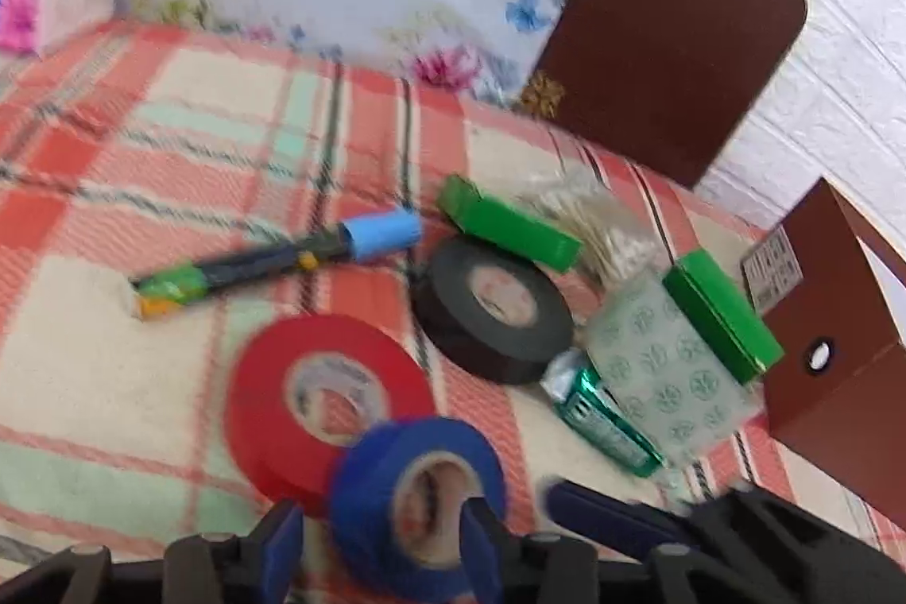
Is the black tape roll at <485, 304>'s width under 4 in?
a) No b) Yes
b

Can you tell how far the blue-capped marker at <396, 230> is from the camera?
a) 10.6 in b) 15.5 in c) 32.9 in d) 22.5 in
a

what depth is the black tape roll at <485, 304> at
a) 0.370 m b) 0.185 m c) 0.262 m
c

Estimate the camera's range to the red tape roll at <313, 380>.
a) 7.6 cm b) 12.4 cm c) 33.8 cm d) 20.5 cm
d

